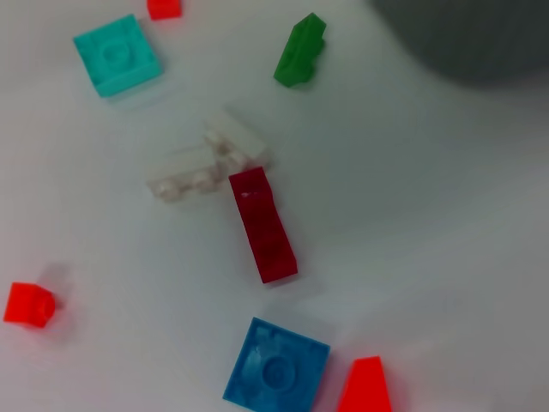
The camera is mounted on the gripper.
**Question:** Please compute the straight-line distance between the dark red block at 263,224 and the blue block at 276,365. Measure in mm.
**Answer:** 57

